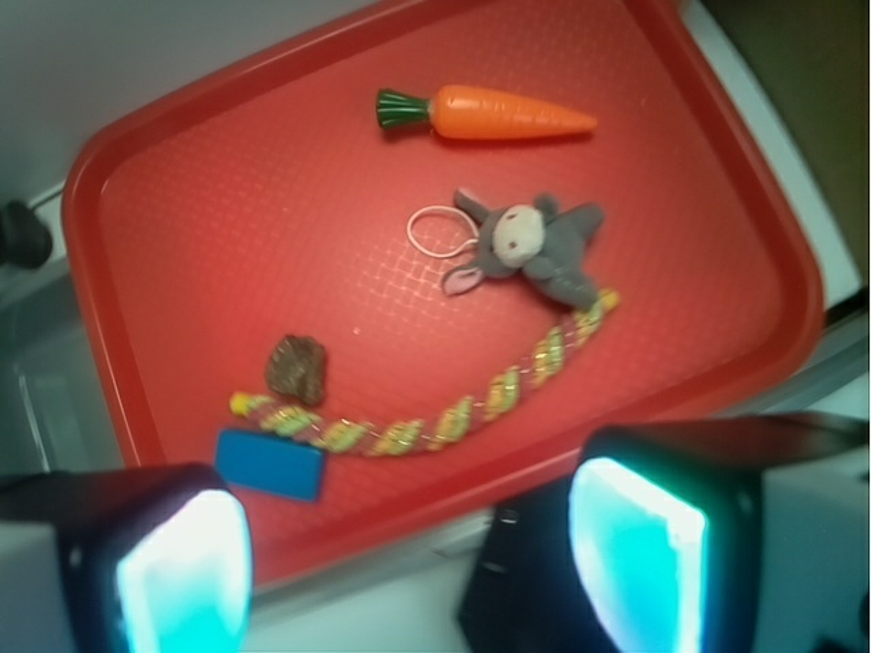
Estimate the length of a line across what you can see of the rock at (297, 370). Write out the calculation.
True size ≈ 3.2 cm
Endpoints: (266, 368), (326, 373)
Apparent size = √((326 - 266)² + (373 - 368)²) = 60 px
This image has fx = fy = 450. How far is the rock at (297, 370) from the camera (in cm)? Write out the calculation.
Depth = focal length × true size / apparent size = 450 × 3.2 / 60 = 24.0 cm
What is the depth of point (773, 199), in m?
0.239
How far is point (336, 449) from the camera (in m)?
0.243
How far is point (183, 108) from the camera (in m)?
0.282
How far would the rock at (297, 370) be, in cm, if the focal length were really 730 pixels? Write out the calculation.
Depth = focal length × true size / apparent size = 730 × 3.2 / 60 = 38.9 cm
